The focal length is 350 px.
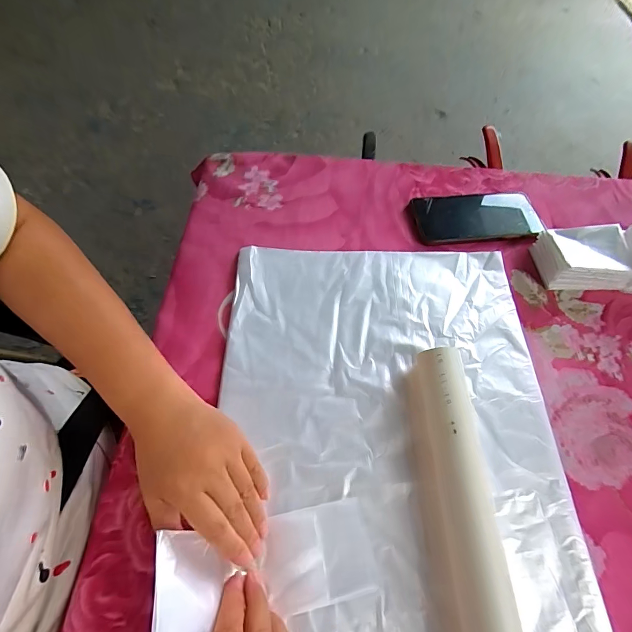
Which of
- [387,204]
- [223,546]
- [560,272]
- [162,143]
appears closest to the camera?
[223,546]

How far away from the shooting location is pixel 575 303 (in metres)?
0.397

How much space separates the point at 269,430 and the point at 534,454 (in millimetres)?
236

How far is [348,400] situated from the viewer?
0.334 meters

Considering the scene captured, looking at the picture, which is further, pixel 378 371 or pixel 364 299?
pixel 364 299

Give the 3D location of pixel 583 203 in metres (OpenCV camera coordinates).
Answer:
(0.363, -0.153, 0.471)

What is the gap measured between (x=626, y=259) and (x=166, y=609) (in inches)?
20.55

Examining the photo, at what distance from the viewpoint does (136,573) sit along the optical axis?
27.3 cm

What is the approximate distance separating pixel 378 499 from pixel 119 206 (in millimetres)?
1244

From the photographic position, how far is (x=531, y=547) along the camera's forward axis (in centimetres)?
28.5

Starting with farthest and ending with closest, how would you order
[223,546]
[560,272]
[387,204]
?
[387,204] → [560,272] → [223,546]

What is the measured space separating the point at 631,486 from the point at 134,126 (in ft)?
5.169

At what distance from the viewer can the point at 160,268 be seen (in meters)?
1.055

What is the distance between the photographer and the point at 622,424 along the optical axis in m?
0.334

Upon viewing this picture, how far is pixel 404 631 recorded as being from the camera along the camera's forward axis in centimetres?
26.1

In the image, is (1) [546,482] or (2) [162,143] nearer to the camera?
(1) [546,482]

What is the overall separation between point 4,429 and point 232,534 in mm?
156

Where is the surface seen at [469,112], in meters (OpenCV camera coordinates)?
(0.638, -0.850, 1.438)

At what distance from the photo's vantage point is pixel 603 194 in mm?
478

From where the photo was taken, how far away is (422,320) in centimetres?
37.5

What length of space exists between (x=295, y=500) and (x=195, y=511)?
0.088 metres

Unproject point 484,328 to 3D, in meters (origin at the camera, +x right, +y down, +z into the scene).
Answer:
(0.178, 0.013, 0.372)
